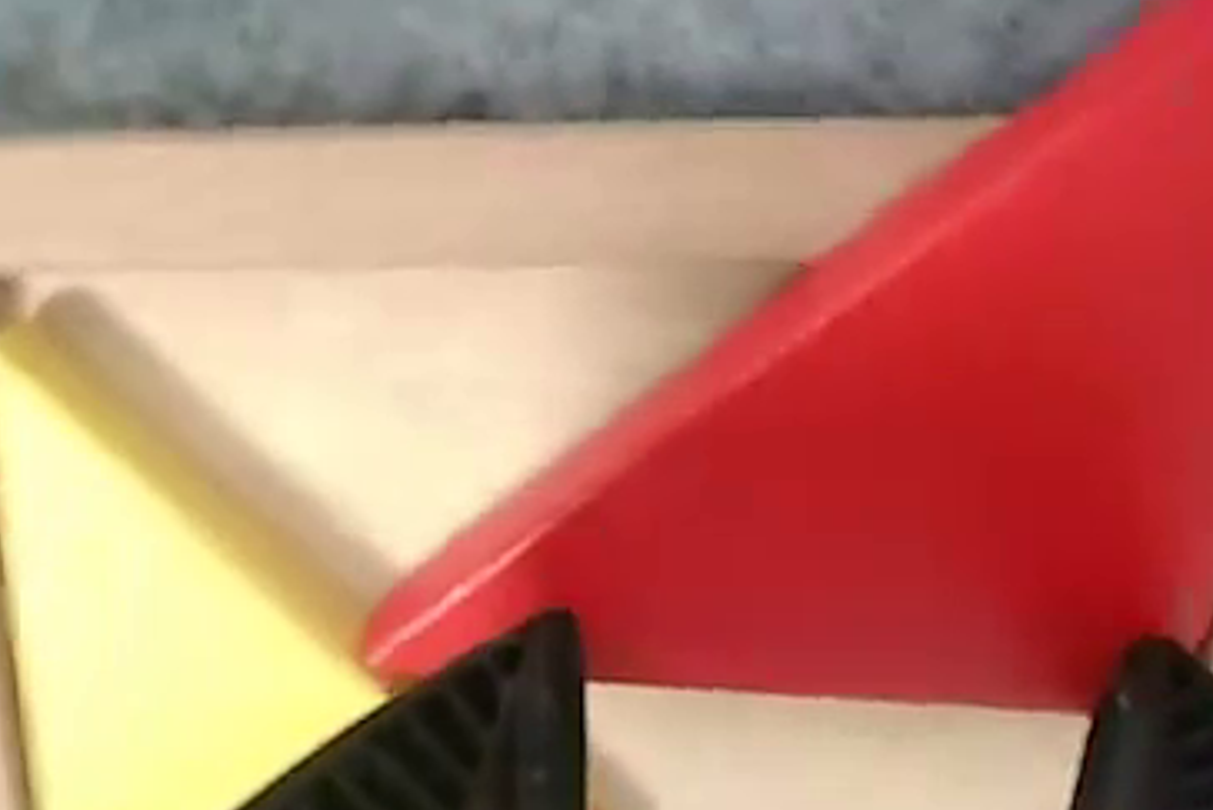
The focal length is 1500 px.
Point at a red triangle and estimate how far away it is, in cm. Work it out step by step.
Location: (961, 468)
Opposite edges: (871, 220), (1198, 633)
Span in pixels = sqrt((1198 - 871)^2 + (633 - 220)^2) = 527 px
Real span: about 4.4 cm
Depth = focal length * real span / span in pixels = 1500 * 4.4 / 527 = 12.5 cm
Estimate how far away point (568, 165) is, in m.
0.116
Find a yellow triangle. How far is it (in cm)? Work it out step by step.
Location: (181, 651)
Opposite edges: (13, 639), (343, 597)
Span in pixels = sqrt((343 - 13)^2 + (639 - 597)^2) = 333 px
Real span: about 2.9 cm
Depth = focal length * real span / span in pixels = 1500 * 2.9 / 333 = 13.1 cm
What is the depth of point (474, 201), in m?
0.118
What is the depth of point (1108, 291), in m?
0.113
